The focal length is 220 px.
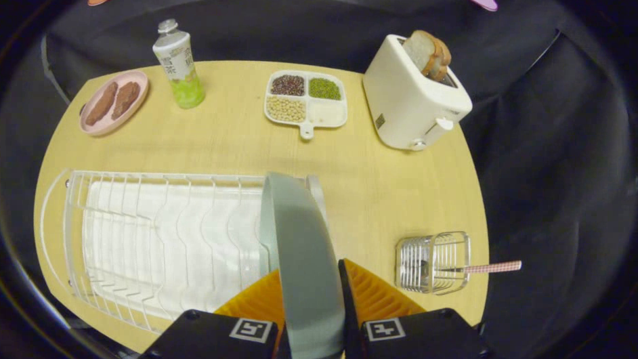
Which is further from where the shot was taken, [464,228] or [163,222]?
[464,228]

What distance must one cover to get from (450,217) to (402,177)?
15.0cm

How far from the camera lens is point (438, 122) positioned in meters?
0.307

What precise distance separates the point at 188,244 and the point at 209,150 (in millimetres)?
185

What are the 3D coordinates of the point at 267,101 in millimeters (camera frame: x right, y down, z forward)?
(-103, -180, 405)

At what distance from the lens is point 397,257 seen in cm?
32.1

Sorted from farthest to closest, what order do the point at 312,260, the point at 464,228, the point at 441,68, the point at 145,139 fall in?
the point at 464,228
the point at 145,139
the point at 441,68
the point at 312,260

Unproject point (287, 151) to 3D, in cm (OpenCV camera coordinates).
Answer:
(-5.5, -5.6, 37.8)

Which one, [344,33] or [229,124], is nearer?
[229,124]

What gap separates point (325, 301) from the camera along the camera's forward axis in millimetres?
81

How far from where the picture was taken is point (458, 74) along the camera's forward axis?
0.548 meters

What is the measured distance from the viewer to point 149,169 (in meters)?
0.299

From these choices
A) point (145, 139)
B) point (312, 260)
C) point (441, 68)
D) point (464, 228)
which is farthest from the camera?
point (464, 228)

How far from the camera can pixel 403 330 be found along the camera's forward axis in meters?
0.056

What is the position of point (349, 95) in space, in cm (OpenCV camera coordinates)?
(7.0, -22.4, 46.9)

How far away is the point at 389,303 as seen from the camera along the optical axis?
84 mm

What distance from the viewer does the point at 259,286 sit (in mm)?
104

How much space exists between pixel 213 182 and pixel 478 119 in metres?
1.010

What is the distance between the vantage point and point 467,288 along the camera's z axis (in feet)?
1.105

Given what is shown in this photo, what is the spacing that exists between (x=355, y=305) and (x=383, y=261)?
0.901 ft

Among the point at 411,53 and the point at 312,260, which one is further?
the point at 411,53

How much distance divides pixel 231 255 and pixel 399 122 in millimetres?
358

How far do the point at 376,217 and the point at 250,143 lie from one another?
26.3 centimetres
